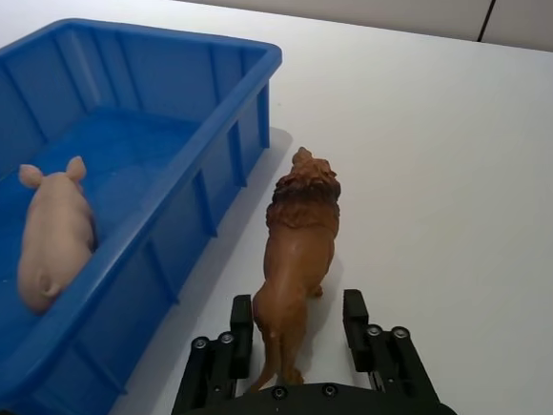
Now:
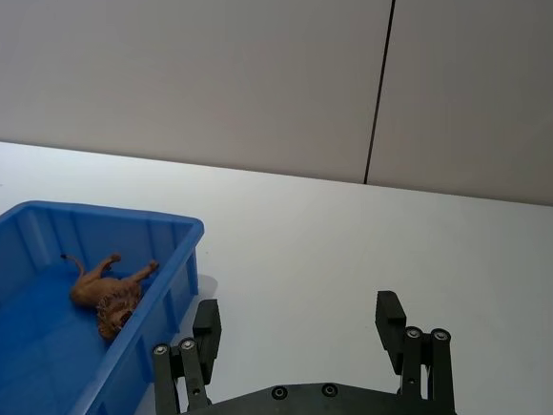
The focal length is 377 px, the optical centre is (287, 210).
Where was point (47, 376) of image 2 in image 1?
[96, 217]
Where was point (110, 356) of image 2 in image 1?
[158, 183]
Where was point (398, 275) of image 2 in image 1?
[524, 148]
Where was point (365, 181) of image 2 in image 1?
[480, 39]
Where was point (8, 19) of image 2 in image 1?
out of view
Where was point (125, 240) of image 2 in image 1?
[182, 74]
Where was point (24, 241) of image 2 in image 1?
[68, 70]
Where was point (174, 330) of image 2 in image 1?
[240, 183]
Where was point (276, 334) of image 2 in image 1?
[365, 200]
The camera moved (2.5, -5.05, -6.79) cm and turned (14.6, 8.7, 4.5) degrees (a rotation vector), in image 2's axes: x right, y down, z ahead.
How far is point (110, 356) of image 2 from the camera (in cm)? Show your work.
Same point in image 1: (158, 183)
Lens distortion: small
Corrected for the turn = (158, 183) rotated by (-14.6, -8.7, -4.5) degrees = (89, 295)
Shift in y = 295 − 356 = -61 px
Pixels from centre = 295 − 210 = 85 px
Depth = (focal length × move down − pixels from centre × move ahead) ÷ shift = (377 × (-5.05) − 85 × (-6.79)) ÷ (-61) = (-1903.85 − (-577.15)) ÷ (-61) = -1326.7 ÷ (-61) = 21.7 cm
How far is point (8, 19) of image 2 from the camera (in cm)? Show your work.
Same point in image 1: out of view, so can't triangulate
Depth ≈ 54.3 cm
